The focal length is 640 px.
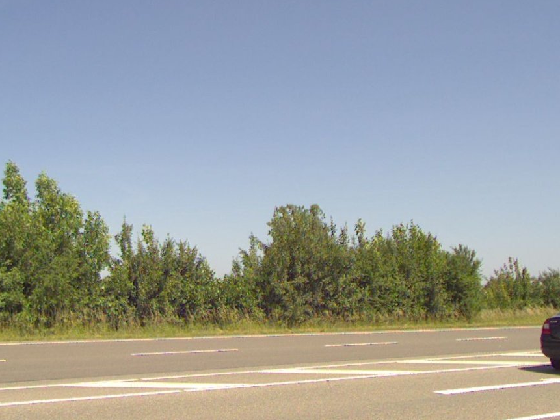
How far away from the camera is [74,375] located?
979 cm

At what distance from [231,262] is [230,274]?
1.31 meters

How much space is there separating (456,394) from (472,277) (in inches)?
1040

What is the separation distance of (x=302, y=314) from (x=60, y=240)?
34.5 ft

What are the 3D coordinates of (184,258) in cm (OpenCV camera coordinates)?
(-381, 183, 2527)

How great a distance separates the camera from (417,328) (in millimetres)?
24384

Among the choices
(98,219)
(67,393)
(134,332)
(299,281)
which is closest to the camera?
(67,393)

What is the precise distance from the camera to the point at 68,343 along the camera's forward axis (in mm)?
14874

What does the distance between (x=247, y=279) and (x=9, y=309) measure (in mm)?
10176

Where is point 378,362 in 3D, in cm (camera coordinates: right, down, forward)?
(193, 294, 1302)

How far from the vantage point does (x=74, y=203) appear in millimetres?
21925

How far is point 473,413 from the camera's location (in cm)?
803

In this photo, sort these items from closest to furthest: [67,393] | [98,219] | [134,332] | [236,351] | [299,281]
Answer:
[67,393] → [236,351] → [134,332] → [98,219] → [299,281]

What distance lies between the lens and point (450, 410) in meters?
8.04

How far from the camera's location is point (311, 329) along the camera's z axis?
21.9 meters

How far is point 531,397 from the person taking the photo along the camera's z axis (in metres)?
9.35

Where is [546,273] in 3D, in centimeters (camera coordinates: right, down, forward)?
(1659, 399, 4340)

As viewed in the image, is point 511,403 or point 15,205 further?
point 15,205

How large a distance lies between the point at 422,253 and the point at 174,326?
15.5 metres

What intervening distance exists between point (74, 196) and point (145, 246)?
11.9 feet

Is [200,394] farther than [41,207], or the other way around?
[41,207]

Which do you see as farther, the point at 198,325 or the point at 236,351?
the point at 198,325

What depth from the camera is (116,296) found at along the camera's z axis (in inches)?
893
